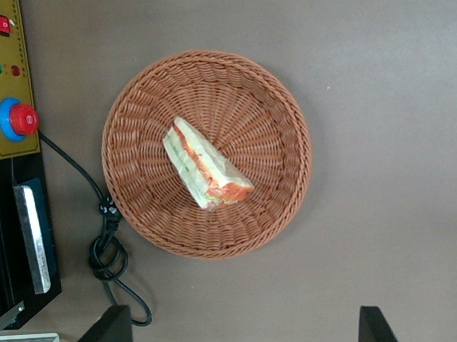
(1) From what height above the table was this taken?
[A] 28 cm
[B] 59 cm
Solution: [B]
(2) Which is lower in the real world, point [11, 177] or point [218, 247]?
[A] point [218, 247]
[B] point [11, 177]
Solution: [A]
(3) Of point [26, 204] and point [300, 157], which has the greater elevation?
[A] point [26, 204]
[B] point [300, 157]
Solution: [A]
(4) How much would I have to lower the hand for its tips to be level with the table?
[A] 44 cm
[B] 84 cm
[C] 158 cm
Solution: [A]
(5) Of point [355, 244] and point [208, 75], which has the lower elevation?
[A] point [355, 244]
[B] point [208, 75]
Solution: [A]
